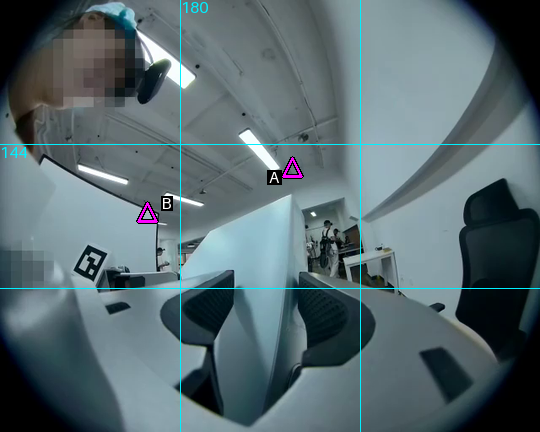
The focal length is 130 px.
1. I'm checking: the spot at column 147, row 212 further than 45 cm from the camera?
yes
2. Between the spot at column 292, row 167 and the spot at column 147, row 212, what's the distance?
315 cm
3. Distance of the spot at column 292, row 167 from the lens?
324 cm
